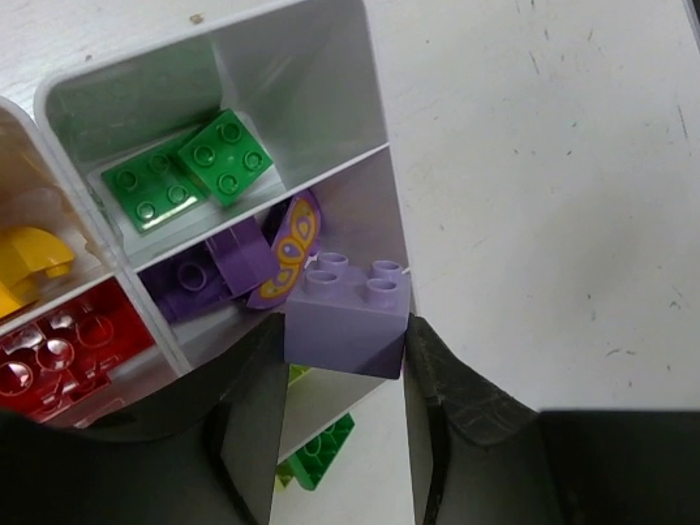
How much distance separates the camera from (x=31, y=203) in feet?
0.733

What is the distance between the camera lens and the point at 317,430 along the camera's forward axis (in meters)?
0.216

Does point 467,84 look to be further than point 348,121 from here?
Yes

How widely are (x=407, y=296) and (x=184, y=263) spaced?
0.118m

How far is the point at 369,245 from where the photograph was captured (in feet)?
0.744

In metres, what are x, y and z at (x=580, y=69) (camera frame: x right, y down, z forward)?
(0.172, -0.144, 0.377)

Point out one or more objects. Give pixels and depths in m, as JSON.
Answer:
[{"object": "white containers", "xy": [372, 168], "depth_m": 0.193}, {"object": "pale purple lego", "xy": [347, 315], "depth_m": 0.131}]

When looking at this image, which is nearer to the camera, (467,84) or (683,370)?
(467,84)

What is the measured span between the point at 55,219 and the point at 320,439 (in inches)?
6.26

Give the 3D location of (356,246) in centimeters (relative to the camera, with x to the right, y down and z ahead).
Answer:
(0.3, -0.7, 23.9)

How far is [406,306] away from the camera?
0.443ft

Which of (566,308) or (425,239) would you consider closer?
(425,239)

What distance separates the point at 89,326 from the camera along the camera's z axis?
0.201 metres

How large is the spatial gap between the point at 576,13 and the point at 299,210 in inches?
11.05

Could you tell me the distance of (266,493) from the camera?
0.114 meters

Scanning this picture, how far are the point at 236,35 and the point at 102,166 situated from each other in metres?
0.123

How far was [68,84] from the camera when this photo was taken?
0.120m

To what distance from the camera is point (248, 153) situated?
0.758 ft
